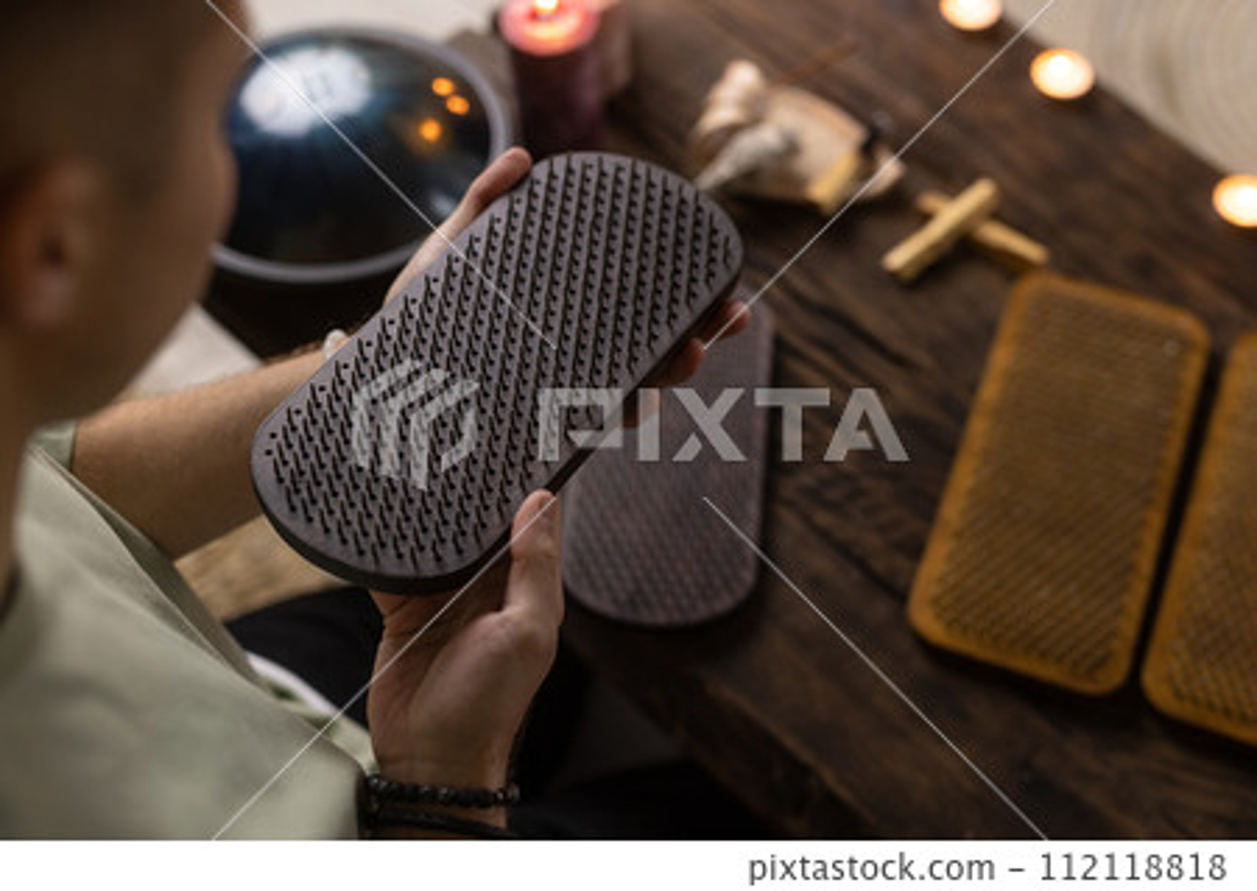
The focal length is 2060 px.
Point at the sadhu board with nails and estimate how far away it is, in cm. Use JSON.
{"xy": [487, 372], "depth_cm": 92.9}
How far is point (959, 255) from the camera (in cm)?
120.7
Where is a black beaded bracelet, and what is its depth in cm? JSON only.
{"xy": [437, 794], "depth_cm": 95.1}
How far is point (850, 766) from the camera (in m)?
1.072
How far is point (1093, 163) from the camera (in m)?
1.238
